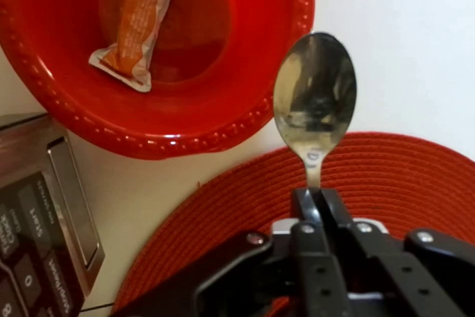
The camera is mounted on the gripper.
the red bowl vs the woven red mat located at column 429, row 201 nearer: red bowl
the spoon length estimate (millimeters): 54
depth reading for the spoon (millimeters): 165
the spoon span across (millimeters): 37
